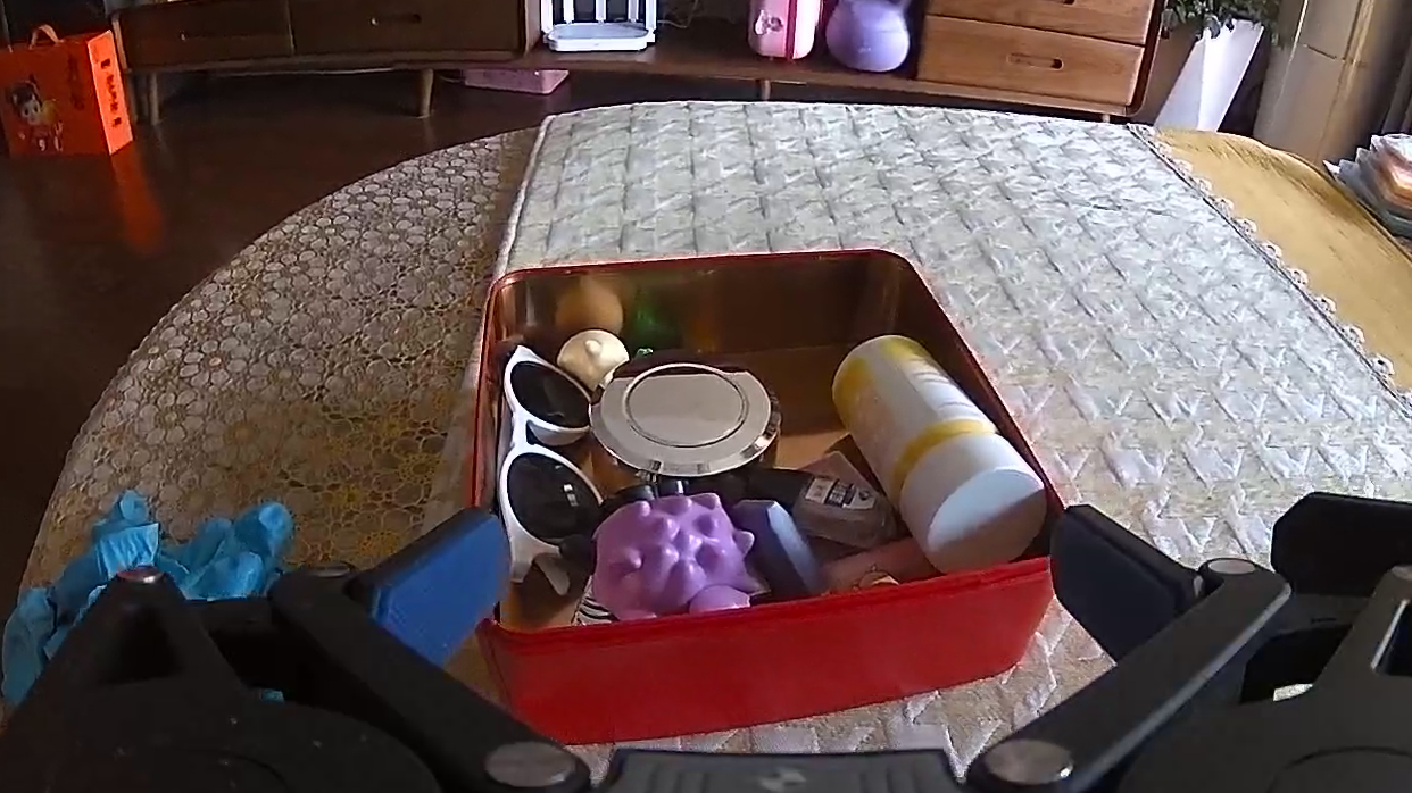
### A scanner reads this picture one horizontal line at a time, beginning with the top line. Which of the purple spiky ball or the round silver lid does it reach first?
the round silver lid

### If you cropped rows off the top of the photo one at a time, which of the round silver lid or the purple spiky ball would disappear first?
the round silver lid

